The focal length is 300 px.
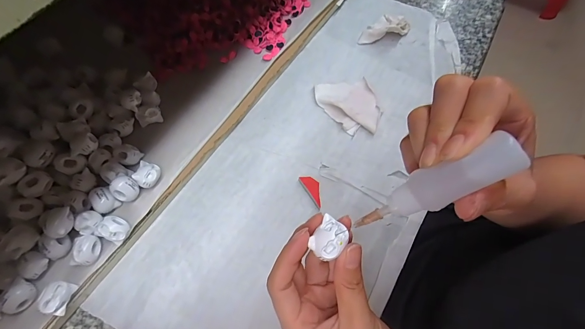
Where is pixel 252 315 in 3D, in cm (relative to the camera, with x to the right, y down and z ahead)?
(-3.6, 13.6, 27.5)

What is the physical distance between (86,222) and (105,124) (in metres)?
0.11

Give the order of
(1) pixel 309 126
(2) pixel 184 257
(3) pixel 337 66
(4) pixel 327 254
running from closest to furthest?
(4) pixel 327 254 → (2) pixel 184 257 → (1) pixel 309 126 → (3) pixel 337 66

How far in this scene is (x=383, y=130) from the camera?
36.3 centimetres

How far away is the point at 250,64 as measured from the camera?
38.2 cm

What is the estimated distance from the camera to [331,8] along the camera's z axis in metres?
0.43

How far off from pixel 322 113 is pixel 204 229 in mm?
189

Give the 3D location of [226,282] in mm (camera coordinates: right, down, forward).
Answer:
(-62, 111, 286)

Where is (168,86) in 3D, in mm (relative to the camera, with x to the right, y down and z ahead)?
(-149, -94, 365)

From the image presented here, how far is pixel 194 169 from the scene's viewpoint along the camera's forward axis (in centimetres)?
32.5

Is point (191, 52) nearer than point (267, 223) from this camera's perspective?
No

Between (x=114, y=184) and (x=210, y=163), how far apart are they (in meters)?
0.09

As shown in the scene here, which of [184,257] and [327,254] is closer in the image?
[327,254]

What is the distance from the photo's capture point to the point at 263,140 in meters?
0.35

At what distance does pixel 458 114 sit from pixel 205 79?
11.94 inches

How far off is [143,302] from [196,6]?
34.7cm

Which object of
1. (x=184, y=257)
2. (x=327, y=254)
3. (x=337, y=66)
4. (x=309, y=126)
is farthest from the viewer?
(x=337, y=66)

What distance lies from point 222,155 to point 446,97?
0.809ft

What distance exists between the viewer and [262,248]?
0.30 m

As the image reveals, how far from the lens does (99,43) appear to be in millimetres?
389

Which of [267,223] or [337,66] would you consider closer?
[267,223]

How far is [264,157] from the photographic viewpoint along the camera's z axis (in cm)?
34.1

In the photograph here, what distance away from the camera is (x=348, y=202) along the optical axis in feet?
1.05
